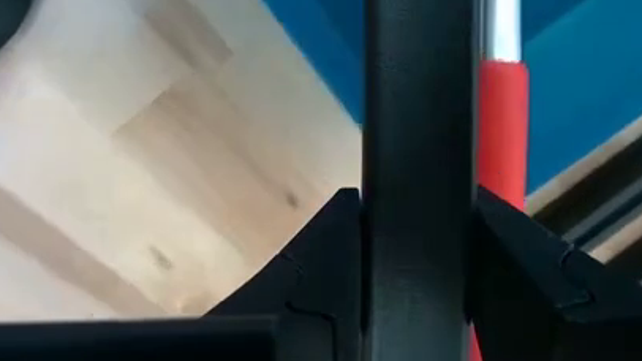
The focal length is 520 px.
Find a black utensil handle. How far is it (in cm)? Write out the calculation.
Position in the image: (419, 35)
Edges: (365, 129), (474, 130)
Apparent span = sqrt((474 - 365)**2 + (130 - 129)**2) = 109 px
Real span ~ 1.8 cm
Depth = focal length * real span / apparent span = 520 * 1.8 / 109 = 8.6 cm
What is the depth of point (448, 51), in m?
0.083
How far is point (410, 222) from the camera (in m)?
0.086
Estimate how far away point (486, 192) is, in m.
0.103
